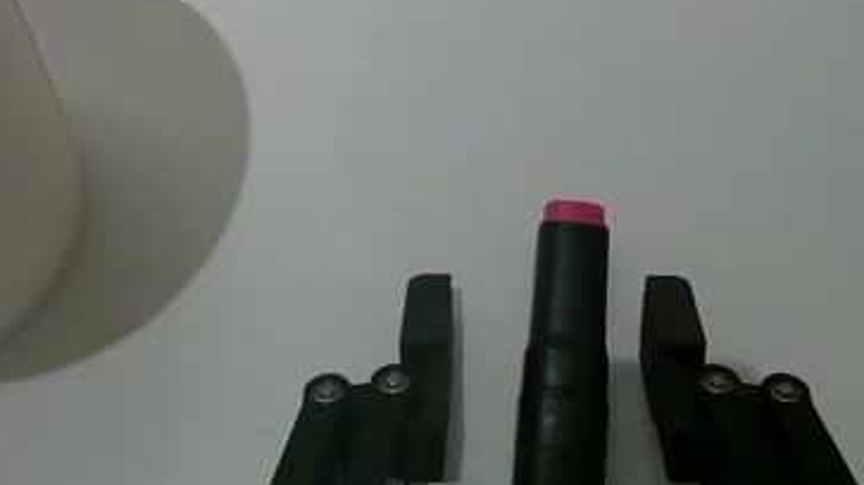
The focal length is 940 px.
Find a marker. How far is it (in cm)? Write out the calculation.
Position in the image: (562, 402)
Edge pixels: (526, 349), (606, 356)
Size in the image = √((606 − 526)² + (356 − 349)²) = 80 px
True size ≈ 1.5 cm
Distance from the camera = focal length × true size / size in the image = 940 × 1.5 / 80 = 17.6 cm
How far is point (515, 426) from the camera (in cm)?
17.2
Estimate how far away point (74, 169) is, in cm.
18.0
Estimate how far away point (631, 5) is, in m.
0.220
